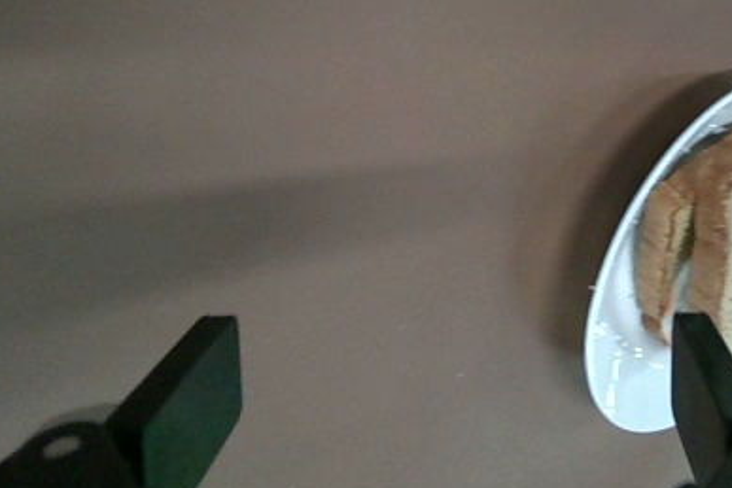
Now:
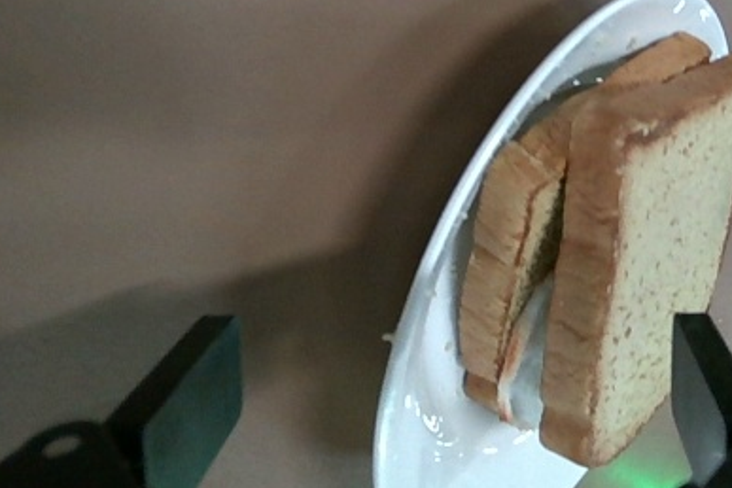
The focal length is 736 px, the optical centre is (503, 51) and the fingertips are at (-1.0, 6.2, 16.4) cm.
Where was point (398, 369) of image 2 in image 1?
[597, 307]
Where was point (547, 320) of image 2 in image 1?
[689, 284]
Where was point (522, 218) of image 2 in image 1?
[668, 226]
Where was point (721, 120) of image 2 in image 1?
out of view
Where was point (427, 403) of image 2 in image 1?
[617, 329]
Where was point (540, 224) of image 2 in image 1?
[681, 228]
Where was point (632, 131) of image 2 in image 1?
[731, 180]
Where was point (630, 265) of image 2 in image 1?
out of view
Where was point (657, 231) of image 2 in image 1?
out of view
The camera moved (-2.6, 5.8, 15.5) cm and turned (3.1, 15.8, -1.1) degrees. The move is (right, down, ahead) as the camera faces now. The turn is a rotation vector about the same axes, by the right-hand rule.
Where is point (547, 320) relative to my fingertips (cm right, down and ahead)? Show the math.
Same point in image 1: (689, 284)
Lens distortion: small
Without the rotation = (689, 284) rotated by (-3.1, -15.8, 1.1) degrees = (479, 323)
Parallax in x = 479 - 547 = -68 px
Pixels from centre = 479 - 503 = -24 px
Depth = (focal length * move right - pixels from centre * move ahead) / parallax = (736 * (-2.6) - (-24) * 15.5) / (-68) = (-1913.6 - (-372)) / (-68) = -1541.6 / (-68) = 22.7 cm
Right of the camera = (x - centre x) * depth / focal length = (547 - 503) * 22.7 / 736 = 1.4 cm
Down from the camera = (y - centre y) * depth / focal length = (320 - 51) * 22.7 / 736 = 8.3 cm
From the fingertips = (right, down, depth) - fingertips = (1.4, 8.3, 22.7) - (-1.0, 6.2, 16.4) = (2.4, 2.1, 6.3) cm
Is that point where the fingertips would close? no
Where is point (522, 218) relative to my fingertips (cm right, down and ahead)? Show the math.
Same point in image 1: (668, 226)
Lens distortion: small
Without the rotation = (668, 226) rotated by (-3.1, -15.8, 1.1) degrees = (459, 266)
Parallax in x = 459 - 522 = -63 px
Pixels from centre = 459 - 503 = -44 px
Depth = (focal length * move right - pixels from centre * move ahead) / parallax = (736 * (-2.6) - (-44) * 15.5) / (-63) = (-1913.6 - (-682)) / (-63) = -1231.6 / (-63) = 19.5 cm
Right of the camera = (x - centre x) * depth / focal length = (522 - 503) * 19.5 / 736 = 0.5 cm
Down from the camera = (y - centre y) * depth / focal length = (218 - 51) * 19.5 / 736 = 4.4 cm
From the fingertips = (right, down, depth) - fingertips = (0.5, 4.4, 19.5) - (-1.0, 6.2, 16.4) = (1.5, -1.8, 3.1) cm
Is that point where the fingertips would close? no
